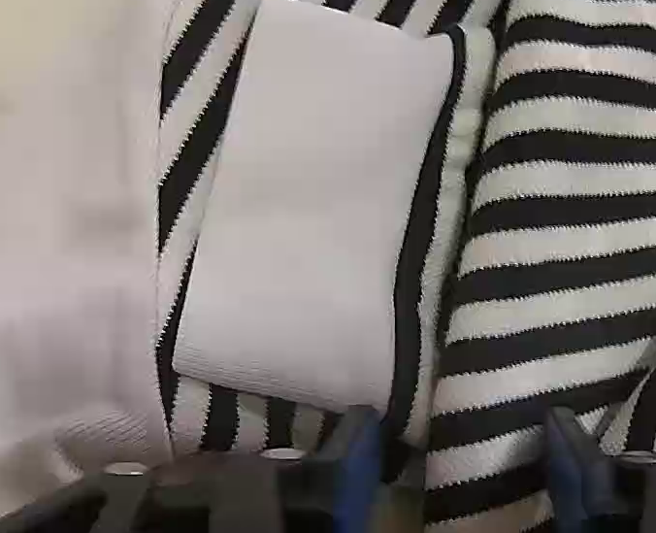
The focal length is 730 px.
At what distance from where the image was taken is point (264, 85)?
16.8 centimetres

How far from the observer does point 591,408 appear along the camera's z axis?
6.17 inches

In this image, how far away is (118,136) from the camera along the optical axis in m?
0.162

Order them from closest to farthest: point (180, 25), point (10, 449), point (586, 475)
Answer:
point (586, 475) → point (10, 449) → point (180, 25)

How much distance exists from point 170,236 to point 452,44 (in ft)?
0.277

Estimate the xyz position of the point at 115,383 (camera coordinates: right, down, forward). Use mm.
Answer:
(-46, 25, 148)

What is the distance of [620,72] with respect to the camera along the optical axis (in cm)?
16.6

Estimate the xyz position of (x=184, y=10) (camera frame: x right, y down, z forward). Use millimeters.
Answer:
(-38, -64, 171)

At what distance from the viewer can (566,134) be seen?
162 millimetres

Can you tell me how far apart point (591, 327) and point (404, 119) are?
0.067 m

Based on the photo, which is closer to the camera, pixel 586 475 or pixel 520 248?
pixel 586 475

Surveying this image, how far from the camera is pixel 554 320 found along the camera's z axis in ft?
0.514

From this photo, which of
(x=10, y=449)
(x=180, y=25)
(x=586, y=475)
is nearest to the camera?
(x=586, y=475)

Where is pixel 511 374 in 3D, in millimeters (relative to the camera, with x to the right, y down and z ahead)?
(40, 24, 153)

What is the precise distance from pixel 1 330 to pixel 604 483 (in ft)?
0.414

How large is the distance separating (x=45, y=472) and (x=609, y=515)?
117 millimetres

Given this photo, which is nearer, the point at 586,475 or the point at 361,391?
the point at 586,475

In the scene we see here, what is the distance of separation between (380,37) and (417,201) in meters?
0.044

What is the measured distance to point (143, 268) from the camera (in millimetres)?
151

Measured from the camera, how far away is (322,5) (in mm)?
175

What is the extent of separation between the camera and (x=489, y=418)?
0.149 meters

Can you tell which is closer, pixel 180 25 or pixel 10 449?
pixel 10 449

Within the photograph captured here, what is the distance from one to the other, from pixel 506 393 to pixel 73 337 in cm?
9.5
